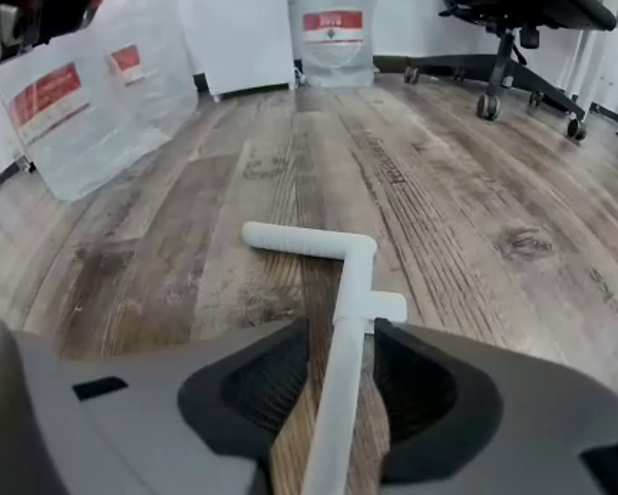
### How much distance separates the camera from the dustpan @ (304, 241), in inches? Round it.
approx. 7 inches

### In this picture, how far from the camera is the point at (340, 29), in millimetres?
approx. 448 millimetres

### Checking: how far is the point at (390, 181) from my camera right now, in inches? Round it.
approx. 10 inches

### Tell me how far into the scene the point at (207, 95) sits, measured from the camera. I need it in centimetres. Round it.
approx. 73 centimetres

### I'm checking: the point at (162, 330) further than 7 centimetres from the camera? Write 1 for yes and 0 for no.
1

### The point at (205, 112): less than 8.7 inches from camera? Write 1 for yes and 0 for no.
0

